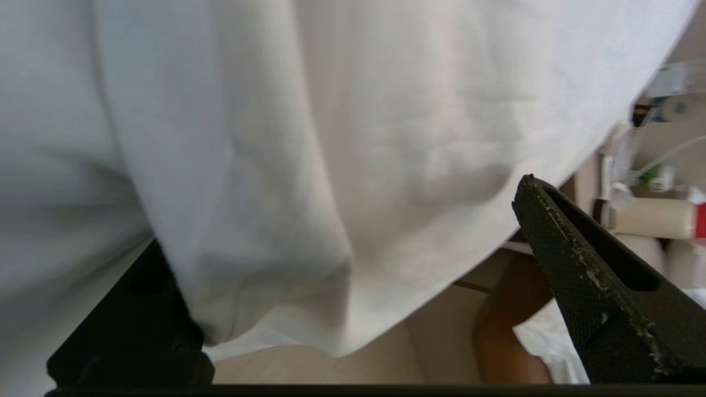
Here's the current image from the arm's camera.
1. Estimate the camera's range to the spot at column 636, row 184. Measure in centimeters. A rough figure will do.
86
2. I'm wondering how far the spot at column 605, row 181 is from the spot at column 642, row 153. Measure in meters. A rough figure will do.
0.34
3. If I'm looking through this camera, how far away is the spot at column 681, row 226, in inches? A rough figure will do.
28
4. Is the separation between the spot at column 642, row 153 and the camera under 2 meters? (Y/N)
Y
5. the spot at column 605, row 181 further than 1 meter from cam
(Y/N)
N
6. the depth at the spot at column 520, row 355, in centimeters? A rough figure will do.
69
